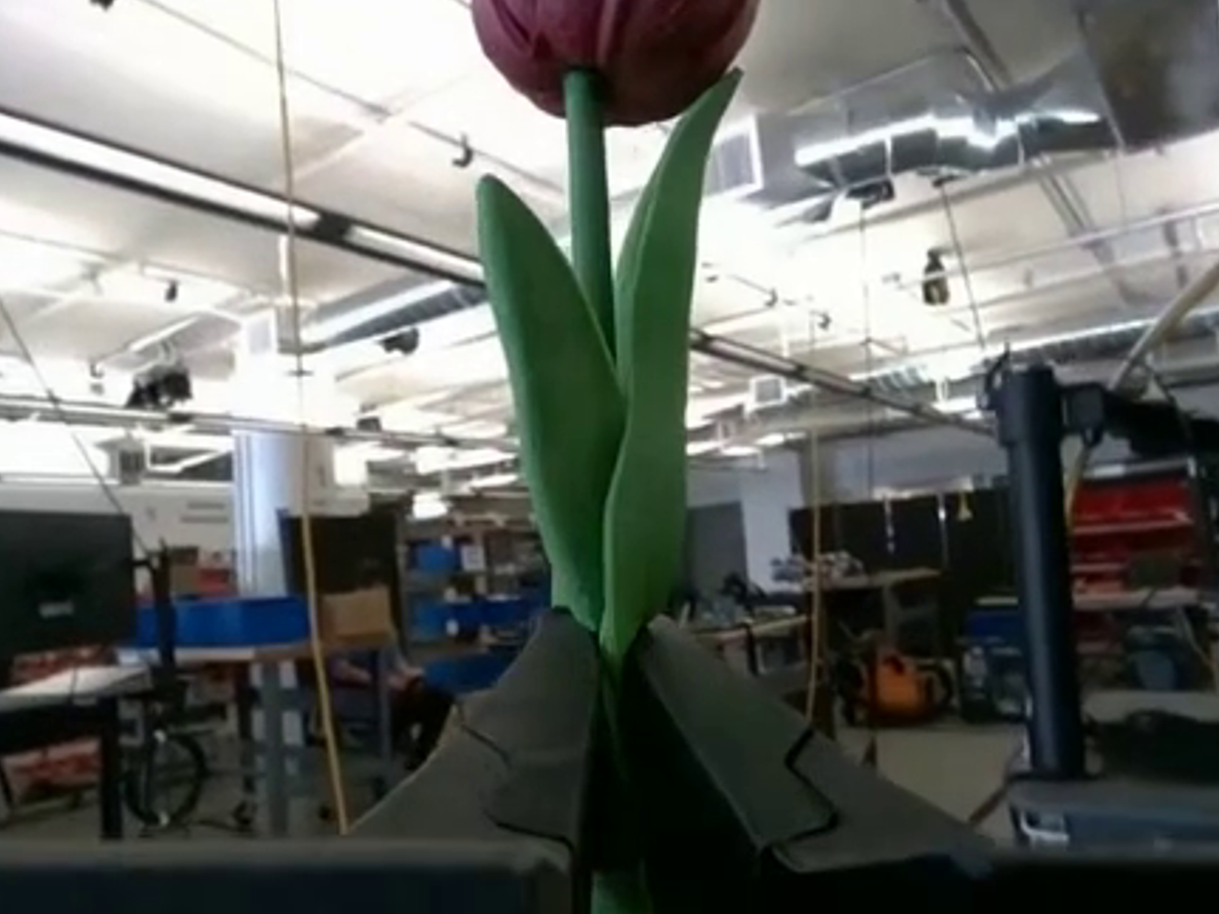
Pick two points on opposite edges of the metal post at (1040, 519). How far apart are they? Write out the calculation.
Physical span ≈ 39.1 cm
Opposite edges: (1026, 369), (1064, 775)
Span in the image = √((1064 − 1026)² + (775 − 369)²) = 408 px
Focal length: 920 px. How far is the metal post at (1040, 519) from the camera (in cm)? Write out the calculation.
Depth = focal length × physical span ÷ span in the image = 920 × 39.1 ÷ 408 = 88.2 cm
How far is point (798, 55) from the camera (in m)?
3.479
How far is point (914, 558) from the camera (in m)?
5.495
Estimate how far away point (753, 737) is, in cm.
7.3
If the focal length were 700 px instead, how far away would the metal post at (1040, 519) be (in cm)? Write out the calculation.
Depth = focal length × physical span ÷ span in the image = 700 × 39.1 ÷ 408 = 67.1 cm
